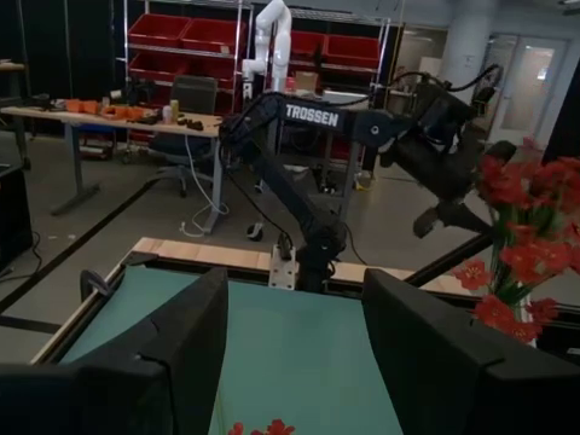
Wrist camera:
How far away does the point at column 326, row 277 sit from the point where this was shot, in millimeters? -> That's 784mm.
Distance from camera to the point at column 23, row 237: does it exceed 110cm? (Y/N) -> Y
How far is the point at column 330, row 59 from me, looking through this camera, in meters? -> Somewhere near 4.653m.
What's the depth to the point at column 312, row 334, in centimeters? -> 67.9cm, roughly.
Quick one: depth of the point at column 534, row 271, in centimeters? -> 44.8cm or so.
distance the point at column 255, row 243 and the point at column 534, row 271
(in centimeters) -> It's about 265.9cm.
